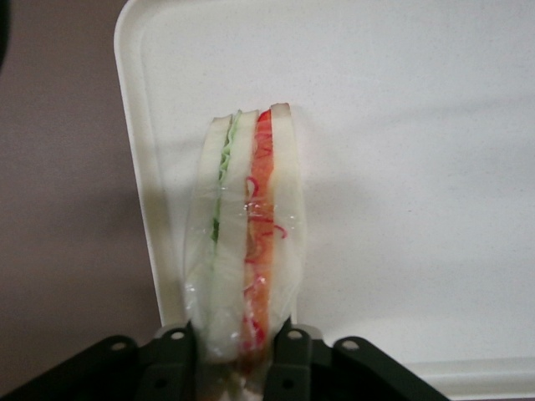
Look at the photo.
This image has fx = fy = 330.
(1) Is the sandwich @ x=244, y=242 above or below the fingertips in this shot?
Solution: The sandwich @ x=244, y=242 appears above the fingertips in the shot.
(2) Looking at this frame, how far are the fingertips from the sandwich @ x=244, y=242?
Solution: Around 5.1 centimeters to the sandwich @ x=244, y=242.
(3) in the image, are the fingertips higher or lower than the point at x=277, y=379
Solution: The fingertips are higher in the image.
